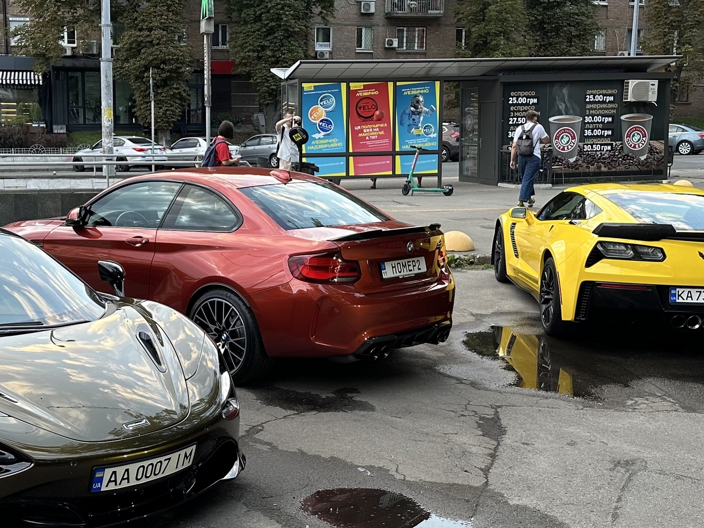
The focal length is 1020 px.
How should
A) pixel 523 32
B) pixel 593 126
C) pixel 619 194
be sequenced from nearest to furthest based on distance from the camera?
pixel 619 194
pixel 593 126
pixel 523 32

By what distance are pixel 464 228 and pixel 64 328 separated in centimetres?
1237

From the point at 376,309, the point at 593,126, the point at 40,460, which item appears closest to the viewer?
the point at 40,460

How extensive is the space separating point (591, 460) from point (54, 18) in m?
37.5

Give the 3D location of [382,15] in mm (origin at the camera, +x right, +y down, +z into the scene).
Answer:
(1523, -13070, 53880)

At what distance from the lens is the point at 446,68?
77.3 ft

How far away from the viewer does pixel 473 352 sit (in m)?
8.42

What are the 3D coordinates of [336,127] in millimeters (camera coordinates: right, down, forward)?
(-382, -3140, 23453)

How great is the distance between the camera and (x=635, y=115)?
25.3 m

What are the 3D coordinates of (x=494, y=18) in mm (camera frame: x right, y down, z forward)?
(6406, -11158, 47299)

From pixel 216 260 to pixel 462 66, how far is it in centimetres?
1748

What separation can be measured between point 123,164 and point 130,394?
12.6 m

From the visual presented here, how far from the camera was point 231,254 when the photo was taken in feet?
23.1

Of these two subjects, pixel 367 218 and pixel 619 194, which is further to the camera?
pixel 619 194

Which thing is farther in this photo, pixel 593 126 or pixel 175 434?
pixel 593 126

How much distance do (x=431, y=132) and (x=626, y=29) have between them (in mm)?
37588

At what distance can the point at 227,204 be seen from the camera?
7353 millimetres

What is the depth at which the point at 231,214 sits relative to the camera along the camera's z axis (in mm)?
7278

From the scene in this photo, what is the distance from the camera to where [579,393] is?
23.7ft

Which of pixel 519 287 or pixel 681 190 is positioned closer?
pixel 681 190

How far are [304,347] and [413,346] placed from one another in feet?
5.76

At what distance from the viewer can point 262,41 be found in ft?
139

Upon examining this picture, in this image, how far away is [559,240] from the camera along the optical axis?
9.08m
